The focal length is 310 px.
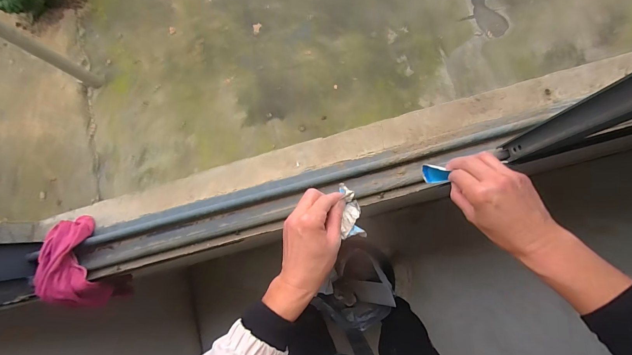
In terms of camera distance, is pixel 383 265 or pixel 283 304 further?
pixel 383 265

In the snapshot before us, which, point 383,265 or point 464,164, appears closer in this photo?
point 464,164

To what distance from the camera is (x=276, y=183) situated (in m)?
0.528

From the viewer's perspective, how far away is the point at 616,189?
5.002ft

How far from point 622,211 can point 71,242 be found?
2202 mm

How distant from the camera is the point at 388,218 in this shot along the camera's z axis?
1.295m

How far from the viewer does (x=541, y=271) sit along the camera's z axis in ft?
1.033

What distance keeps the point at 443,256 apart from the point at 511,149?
36.17 inches

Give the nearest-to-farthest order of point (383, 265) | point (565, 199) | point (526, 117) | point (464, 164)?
point (464, 164)
point (526, 117)
point (383, 265)
point (565, 199)

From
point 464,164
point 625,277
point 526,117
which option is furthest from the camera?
point 526,117

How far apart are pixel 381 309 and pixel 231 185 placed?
712mm

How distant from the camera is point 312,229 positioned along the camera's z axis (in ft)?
1.222

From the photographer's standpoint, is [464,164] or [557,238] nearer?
[557,238]

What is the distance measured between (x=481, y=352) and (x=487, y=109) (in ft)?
3.613

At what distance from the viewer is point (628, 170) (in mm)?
1470

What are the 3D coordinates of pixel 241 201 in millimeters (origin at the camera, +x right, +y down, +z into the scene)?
(-123, 40, 516)

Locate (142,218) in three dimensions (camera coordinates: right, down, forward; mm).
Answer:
(-293, 70, 533)

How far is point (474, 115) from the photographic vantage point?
0.519 metres

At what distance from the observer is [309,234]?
0.372m

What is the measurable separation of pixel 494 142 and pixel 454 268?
0.913 meters

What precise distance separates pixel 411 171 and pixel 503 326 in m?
1.037

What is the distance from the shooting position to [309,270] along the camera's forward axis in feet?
1.227

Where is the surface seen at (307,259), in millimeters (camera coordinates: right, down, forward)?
(-10, 100, 374)
